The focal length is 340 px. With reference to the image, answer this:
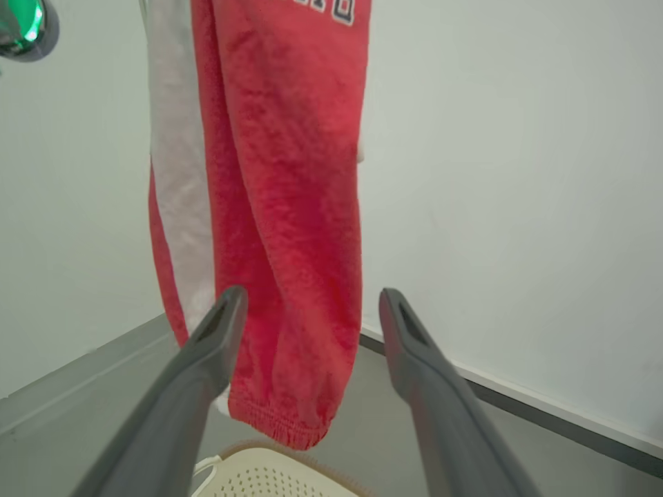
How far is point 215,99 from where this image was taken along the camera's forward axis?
0.419 ft

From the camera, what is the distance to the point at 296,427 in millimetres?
160

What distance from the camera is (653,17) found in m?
0.372

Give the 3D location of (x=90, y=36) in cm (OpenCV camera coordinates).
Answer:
(-45.2, -39.9, 61.6)

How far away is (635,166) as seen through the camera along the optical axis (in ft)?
1.395

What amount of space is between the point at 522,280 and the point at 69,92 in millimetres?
870

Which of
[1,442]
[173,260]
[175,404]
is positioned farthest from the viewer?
[1,442]

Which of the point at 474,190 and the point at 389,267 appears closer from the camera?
the point at 474,190

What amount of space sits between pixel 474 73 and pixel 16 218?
78.6 centimetres

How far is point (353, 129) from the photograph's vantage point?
0.406 ft

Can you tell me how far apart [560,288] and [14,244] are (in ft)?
3.033

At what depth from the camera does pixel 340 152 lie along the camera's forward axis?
0.401ft

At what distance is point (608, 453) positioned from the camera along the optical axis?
538 millimetres

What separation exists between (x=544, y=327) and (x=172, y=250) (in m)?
0.610

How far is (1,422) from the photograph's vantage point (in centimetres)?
56.4

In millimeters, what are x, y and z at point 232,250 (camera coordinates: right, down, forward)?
(-44, 1, 144)

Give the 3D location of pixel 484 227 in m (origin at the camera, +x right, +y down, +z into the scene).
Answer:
(0.252, -0.034, 0.570)

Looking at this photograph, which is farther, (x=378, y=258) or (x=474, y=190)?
(x=378, y=258)

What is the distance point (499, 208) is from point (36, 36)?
0.565 meters

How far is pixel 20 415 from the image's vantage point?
590mm

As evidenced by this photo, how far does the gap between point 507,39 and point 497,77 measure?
4.6 centimetres

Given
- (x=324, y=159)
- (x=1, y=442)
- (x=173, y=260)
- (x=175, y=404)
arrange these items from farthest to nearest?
(x=1, y=442)
(x=173, y=260)
(x=324, y=159)
(x=175, y=404)
